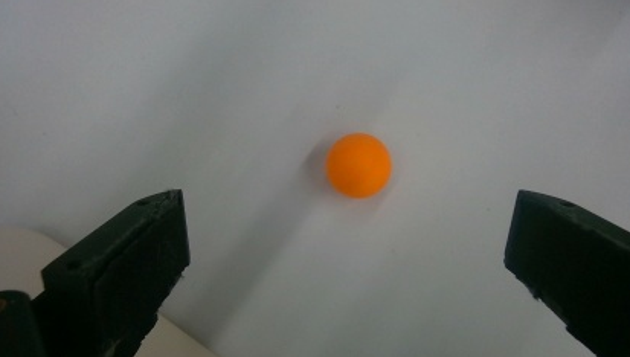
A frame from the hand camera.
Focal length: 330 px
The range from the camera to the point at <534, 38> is 249 mm.
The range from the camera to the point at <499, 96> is 241 mm.
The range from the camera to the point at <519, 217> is 72 mm.
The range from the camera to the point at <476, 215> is 229 mm.
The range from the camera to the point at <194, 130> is 234 mm.
